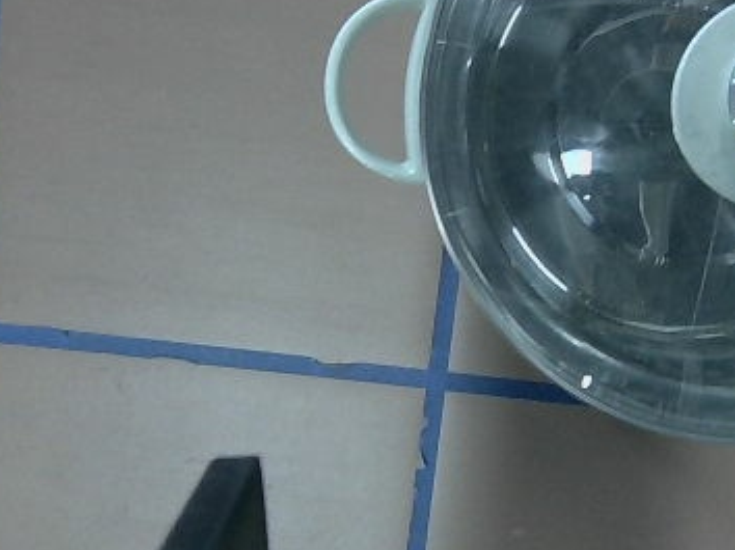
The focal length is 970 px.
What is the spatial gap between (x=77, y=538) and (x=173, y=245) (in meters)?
0.160

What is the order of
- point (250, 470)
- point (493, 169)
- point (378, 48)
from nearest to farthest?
point (250, 470) < point (493, 169) < point (378, 48)

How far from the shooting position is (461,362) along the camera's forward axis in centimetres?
49.1

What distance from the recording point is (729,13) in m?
0.298

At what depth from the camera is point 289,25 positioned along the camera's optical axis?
18.93 inches

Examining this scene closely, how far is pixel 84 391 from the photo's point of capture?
0.514 meters

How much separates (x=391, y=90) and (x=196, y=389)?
0.592 ft

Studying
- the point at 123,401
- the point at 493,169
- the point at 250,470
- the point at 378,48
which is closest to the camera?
the point at 250,470

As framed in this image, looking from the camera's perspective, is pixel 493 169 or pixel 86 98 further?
pixel 86 98

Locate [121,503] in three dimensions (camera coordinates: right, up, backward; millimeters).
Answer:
(-125, -117, -519)

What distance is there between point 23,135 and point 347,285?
17.6 centimetres

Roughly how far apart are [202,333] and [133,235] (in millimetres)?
59

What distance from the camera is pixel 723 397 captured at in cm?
34.9

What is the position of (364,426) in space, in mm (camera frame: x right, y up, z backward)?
(-1, -77, -501)

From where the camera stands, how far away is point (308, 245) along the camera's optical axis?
0.493 metres

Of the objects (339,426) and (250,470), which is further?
(339,426)

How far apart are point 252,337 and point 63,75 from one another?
15.8 cm

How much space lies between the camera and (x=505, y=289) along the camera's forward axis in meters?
0.352

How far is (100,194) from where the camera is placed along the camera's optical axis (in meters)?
0.501

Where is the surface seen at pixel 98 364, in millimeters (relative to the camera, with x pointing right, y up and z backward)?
(-134, -45, -511)

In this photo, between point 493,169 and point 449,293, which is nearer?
point 493,169

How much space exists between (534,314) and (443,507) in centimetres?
18.4

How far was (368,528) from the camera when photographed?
0.507 meters
